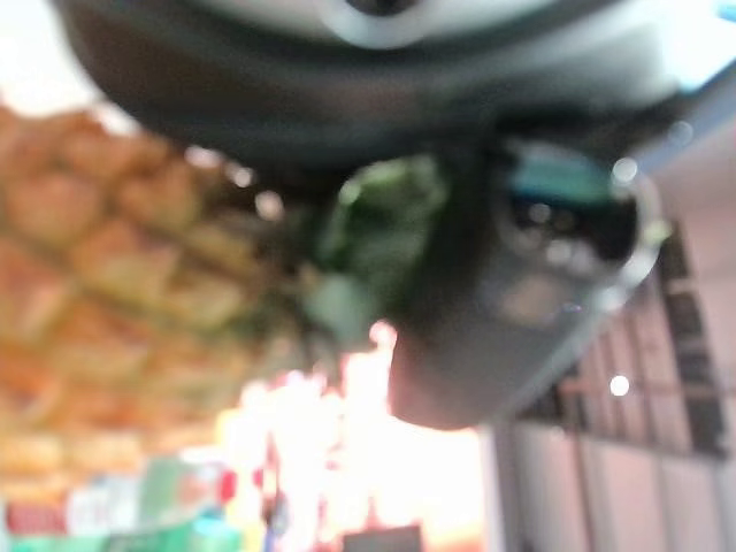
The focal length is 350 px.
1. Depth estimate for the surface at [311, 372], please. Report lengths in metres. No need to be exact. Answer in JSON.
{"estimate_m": 0.10}
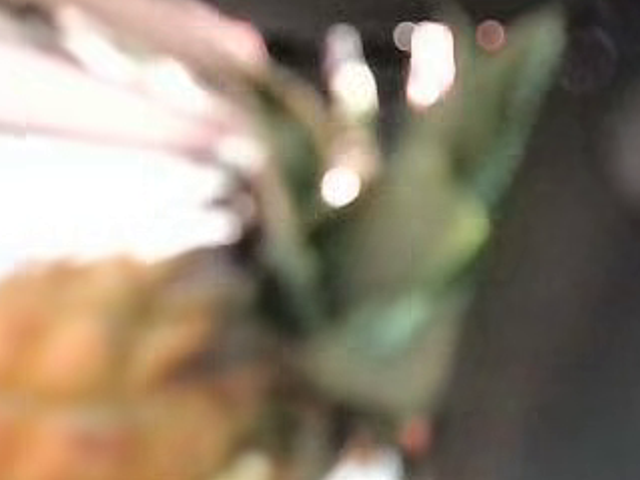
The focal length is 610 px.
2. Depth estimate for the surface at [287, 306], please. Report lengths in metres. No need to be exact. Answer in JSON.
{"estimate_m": 0.10}
